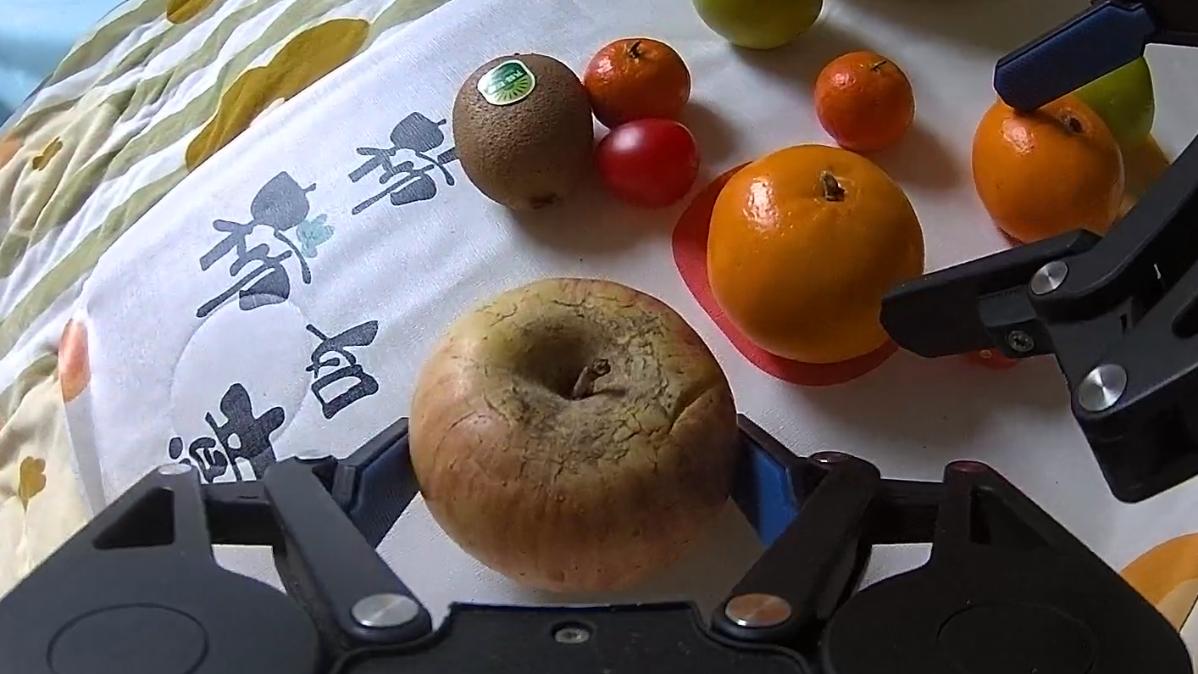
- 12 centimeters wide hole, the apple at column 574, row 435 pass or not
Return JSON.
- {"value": true}
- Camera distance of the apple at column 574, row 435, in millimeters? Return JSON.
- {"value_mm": 108}
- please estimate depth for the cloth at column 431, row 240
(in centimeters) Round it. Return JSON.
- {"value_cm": 22}
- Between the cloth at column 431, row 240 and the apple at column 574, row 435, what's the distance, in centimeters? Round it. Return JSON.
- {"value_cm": 13}
